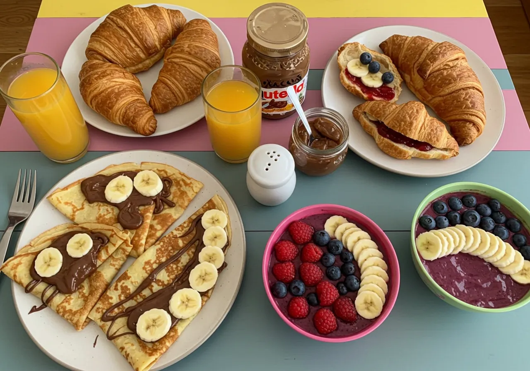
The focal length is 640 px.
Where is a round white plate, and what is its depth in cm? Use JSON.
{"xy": [415, 165], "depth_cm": 80.4}
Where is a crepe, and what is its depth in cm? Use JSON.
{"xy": [110, 213], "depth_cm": 77.4}
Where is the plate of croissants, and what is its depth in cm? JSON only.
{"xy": [415, 100], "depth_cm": 87.1}
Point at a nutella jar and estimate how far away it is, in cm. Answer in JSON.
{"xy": [278, 56], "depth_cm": 74.2}
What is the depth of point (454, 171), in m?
0.795
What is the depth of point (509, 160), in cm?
82.7
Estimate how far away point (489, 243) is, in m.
0.712
